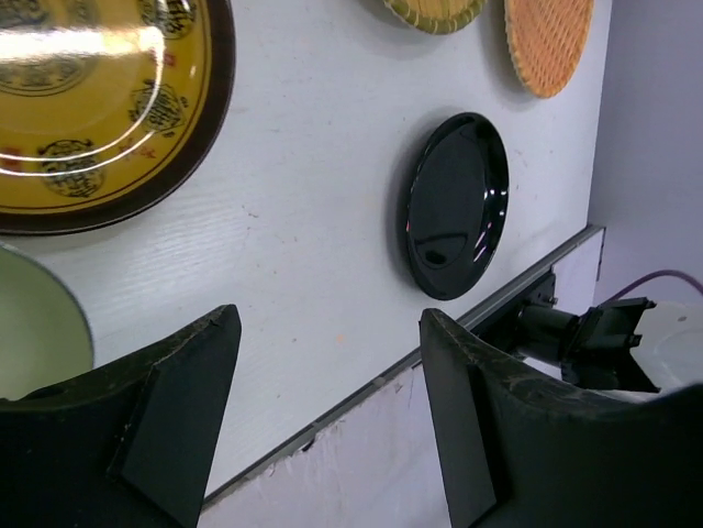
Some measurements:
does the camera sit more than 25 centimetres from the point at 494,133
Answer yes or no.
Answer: yes
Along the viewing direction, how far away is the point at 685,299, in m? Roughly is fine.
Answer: 0.63 metres
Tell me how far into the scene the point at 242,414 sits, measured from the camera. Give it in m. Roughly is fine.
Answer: 0.26 metres
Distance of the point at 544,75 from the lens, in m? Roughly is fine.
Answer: 0.40 metres
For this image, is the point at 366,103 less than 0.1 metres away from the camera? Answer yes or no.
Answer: no
